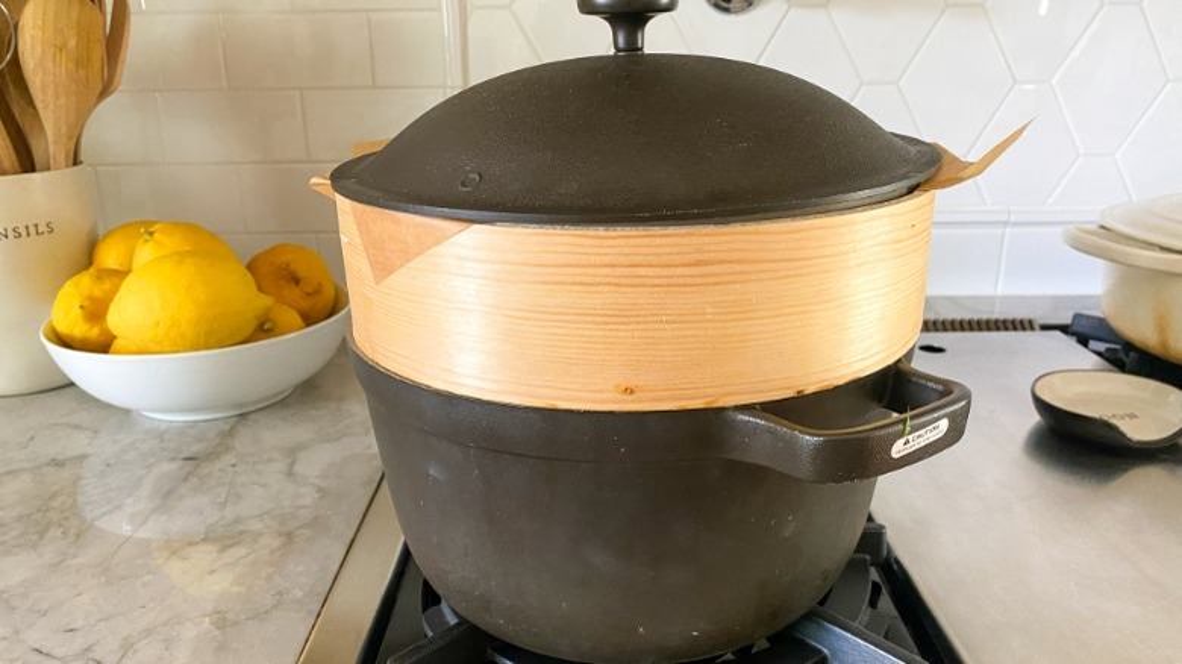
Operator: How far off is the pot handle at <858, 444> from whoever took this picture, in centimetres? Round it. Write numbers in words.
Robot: Forty-eight centimetres.
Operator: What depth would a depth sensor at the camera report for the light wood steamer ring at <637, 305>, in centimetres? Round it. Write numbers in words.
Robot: Forty-seven centimetres.
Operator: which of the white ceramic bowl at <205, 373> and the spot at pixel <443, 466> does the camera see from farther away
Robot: The white ceramic bowl at <205, 373>.
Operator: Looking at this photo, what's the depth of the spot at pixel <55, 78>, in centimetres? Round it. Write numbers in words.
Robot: Seventy-seven centimetres.
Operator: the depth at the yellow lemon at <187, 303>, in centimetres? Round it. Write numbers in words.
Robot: Seventy-four centimetres.
